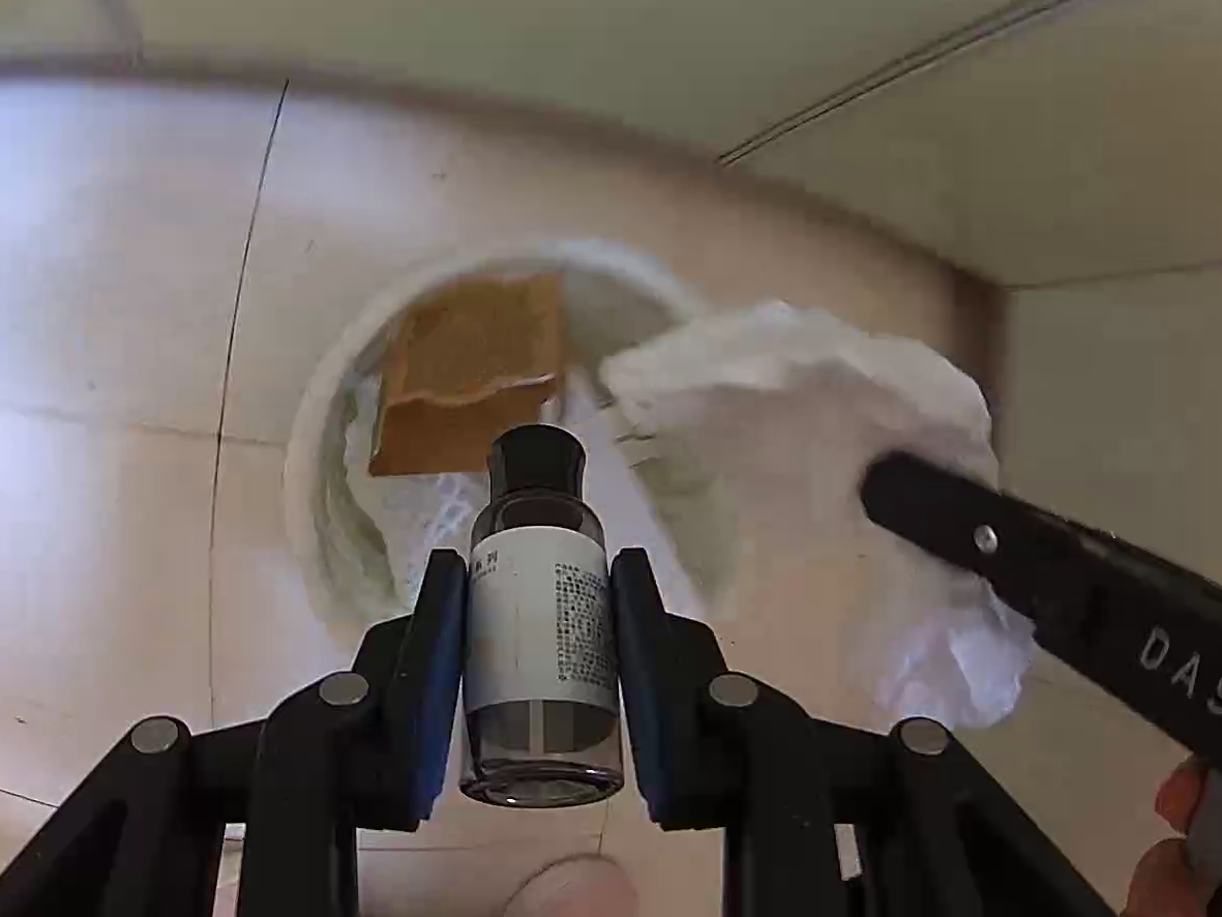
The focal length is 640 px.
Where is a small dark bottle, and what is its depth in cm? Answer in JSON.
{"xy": [542, 699], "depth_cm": 9.3}
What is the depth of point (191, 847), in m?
0.06
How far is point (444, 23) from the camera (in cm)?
25.2
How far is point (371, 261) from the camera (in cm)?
36.5
